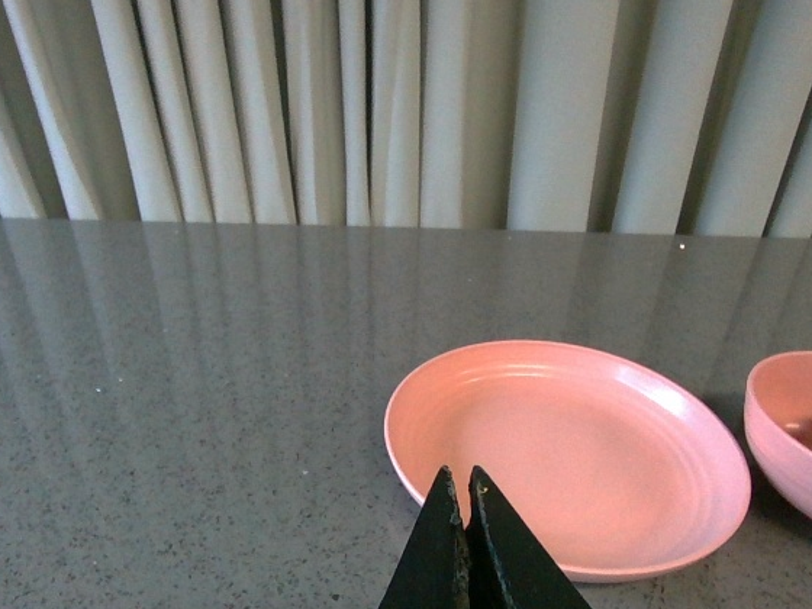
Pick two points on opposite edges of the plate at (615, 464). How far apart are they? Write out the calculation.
Physical size: about 18.8 cm
Edge pixels: (409, 374), (731, 534)
Size in pixels = sqrt((731 - 409)^2 + (534 - 374)^2) = 360 px
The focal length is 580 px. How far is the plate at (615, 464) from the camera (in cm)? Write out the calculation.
Depth = focal length * physical size / size in pixels = 580 * 18.8 / 360 = 30.3 cm
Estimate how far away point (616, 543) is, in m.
0.283
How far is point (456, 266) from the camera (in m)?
0.598
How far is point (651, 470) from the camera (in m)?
0.324
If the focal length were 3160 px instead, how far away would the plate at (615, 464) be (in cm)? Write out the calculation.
Depth = focal length * physical size / size in pixels = 3160 * 18.8 / 360 = 165.0 cm
